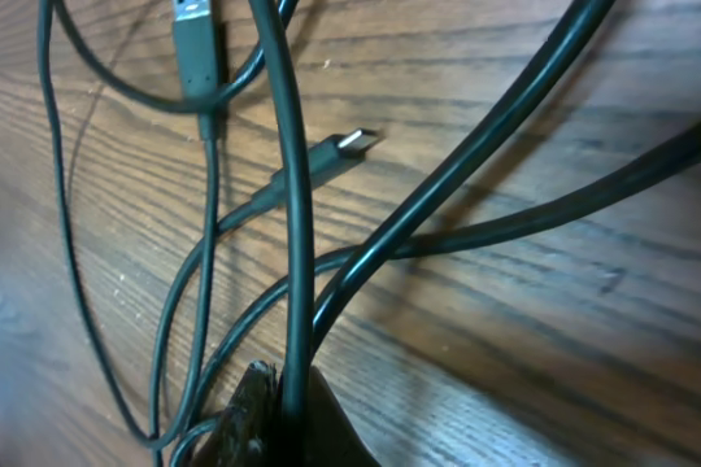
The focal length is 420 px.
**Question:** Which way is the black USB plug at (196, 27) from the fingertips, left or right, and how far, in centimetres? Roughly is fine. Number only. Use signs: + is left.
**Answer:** 3

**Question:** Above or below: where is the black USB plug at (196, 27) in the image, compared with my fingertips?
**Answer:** above

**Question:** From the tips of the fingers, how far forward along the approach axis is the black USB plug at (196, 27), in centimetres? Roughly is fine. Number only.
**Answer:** 7

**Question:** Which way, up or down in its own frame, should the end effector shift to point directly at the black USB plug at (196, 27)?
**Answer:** up

